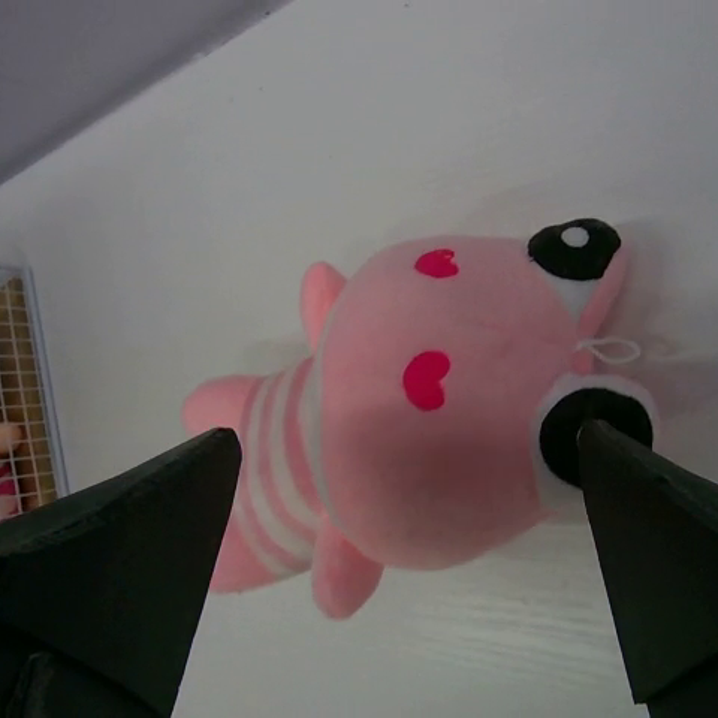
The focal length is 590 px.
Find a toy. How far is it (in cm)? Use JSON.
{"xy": [413, 445], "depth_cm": 16.7}
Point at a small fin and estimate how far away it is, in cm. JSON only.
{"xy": [346, 576], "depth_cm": 20.1}
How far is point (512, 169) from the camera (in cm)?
24.2
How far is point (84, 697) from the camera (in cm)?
8.3
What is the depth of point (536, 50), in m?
0.24
